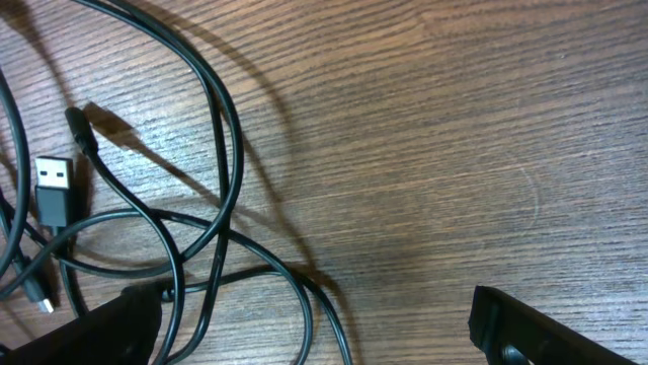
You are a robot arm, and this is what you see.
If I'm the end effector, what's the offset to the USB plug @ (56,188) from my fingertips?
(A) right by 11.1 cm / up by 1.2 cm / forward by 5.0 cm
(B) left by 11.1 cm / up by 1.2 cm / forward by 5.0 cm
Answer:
B
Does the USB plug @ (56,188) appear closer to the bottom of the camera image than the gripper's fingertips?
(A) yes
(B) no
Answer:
B
